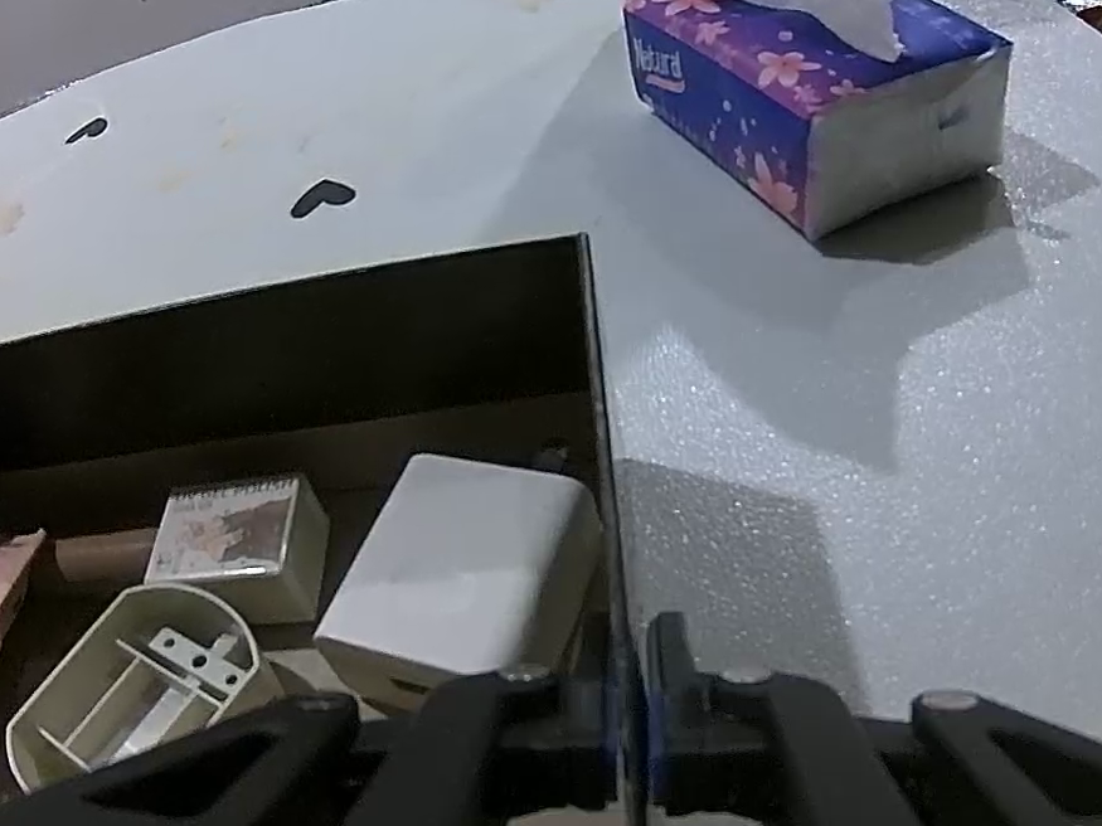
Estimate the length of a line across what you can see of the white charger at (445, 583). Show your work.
Physical size ~ 4.9 cm
Endpoints: (357, 556), (579, 626)
Size in pixels = sqrt((579 - 357)**2 + (626 - 556)**2) = 233 px
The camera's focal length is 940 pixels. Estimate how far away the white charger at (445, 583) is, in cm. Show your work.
Depth = focal length * physical size / size in pixels = 940 * 4.9 / 233 = 19.8 cm
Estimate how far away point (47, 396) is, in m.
0.21
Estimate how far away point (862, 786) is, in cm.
7.1
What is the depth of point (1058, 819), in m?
0.06
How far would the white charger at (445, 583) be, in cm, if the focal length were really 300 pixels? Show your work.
Depth = focal length * physical size / size in pixels = 300 * 4.9 / 233 = 6.3 cm
